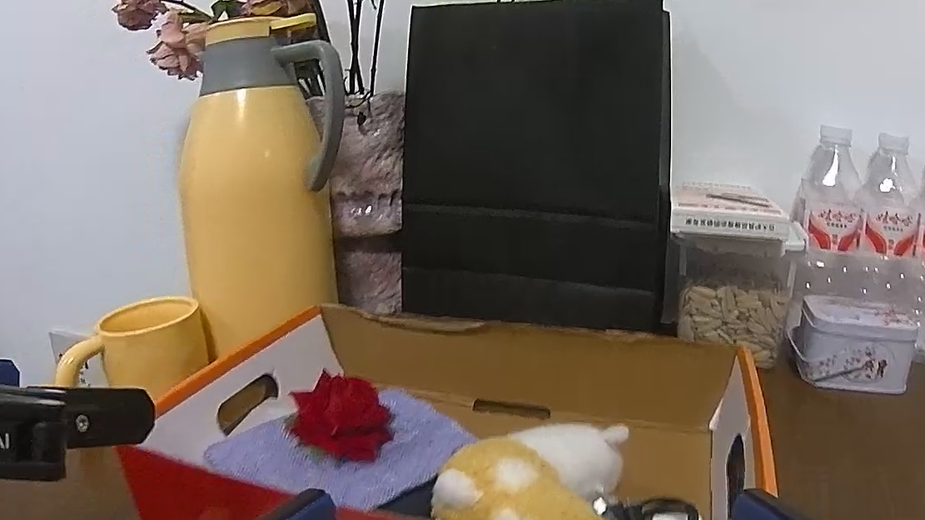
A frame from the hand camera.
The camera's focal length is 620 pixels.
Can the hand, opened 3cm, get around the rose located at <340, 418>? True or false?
False.

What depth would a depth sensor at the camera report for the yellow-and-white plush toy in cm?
Looks like 28cm.

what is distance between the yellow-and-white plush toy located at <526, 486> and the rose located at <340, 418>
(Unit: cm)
Around 11cm, point to point.

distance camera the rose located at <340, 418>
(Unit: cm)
I'd say 32cm.

